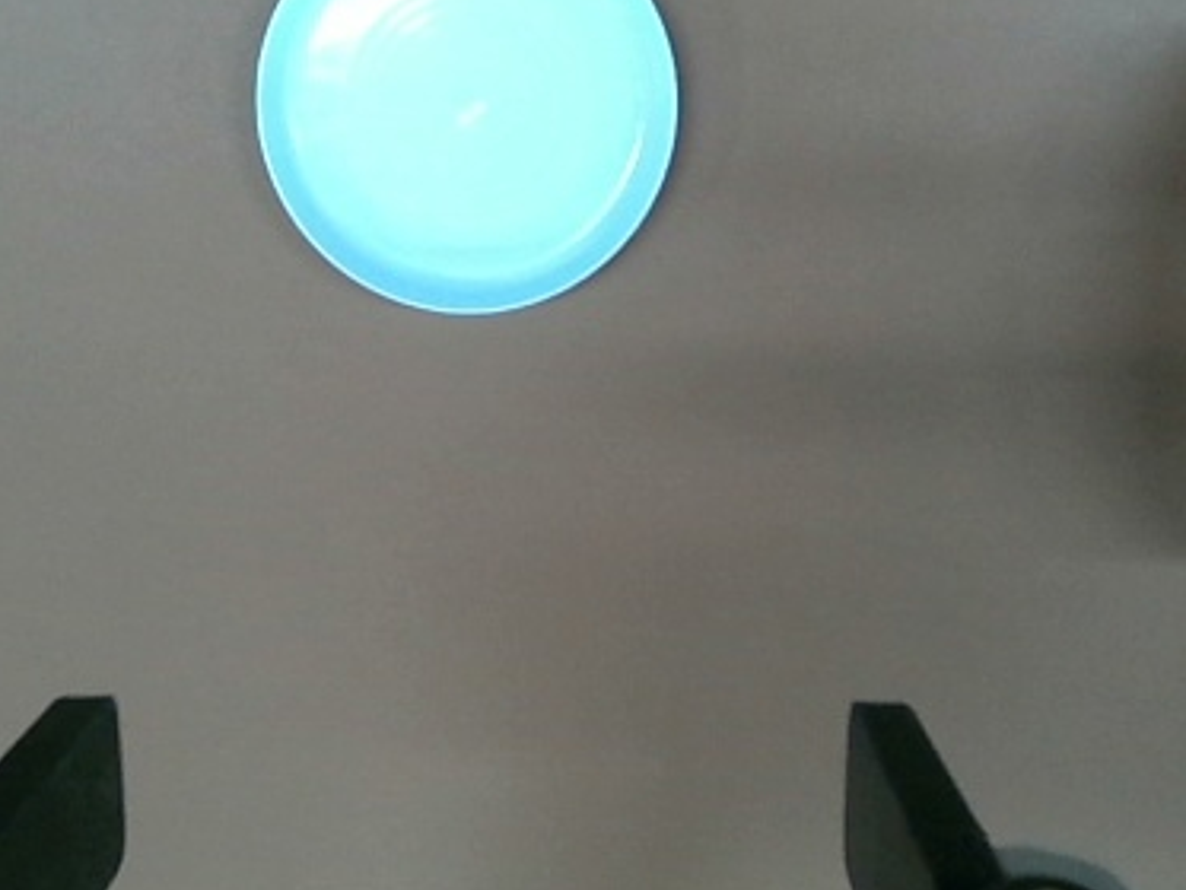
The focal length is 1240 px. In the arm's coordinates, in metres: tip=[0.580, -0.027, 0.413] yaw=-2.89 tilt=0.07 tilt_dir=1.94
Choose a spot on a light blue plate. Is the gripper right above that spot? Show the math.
Light blue plate: at (468, 77)
Going straight down, the gripper lands at: (531, 307)
Gap right in the picture ≈ -0.026 m
Gap up in the picture ≈ 0.103 m
Picture right, in the arm's axes = (cos(yaw), sin(yaw)) = (cos(-2.89), sin(-2.89)) = (-0.969, -0.249)
Picture up, in the arm's axes = (-sin(yaw), cos(yaw)) = (0.249, -0.969)
Move = gap right × picture right + gap up × picture up = -0.026 × (-0.969, -0.249) + 0.103 × (0.249, -0.969) = (0.051, -0.093) m
New position = tip + move = (0.580, -0.027) + (0.051, -0.093) = (0.631, -0.120) m
Length of the move = √(0.051² + (-0.093)²) = 0.106 m
Lined up (within 0.02 m)? 0.106 ≥ 0.02, so no
